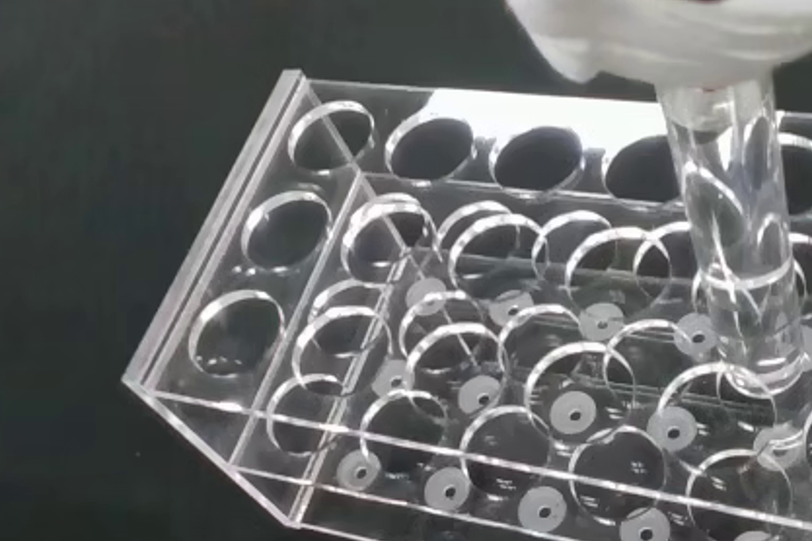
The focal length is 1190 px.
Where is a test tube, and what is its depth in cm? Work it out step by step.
Position in the image: (735, 252)
Edge pixels: (694, 245), (789, 232)
Size in the image = √((789 − 694)² + (245 − 232)²) = 96 px
Physical size ≈ 1.5 cm
Depth = focal length × physical size / size in the image = 1190 × 1.5 / 96 = 18.6 cm
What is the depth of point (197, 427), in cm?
24.7
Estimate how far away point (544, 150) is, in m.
0.248
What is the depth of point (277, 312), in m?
0.244
